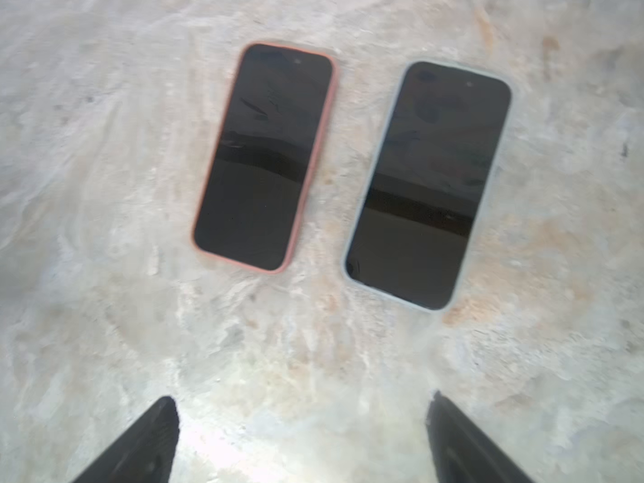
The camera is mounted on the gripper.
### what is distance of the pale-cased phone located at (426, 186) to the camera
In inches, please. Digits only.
7.8

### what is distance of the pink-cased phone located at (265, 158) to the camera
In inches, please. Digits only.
8.4

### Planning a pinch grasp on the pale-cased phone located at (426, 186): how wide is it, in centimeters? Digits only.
7.0

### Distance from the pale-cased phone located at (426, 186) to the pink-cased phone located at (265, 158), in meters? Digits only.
0.111

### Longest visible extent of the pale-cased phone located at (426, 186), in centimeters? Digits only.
14.8

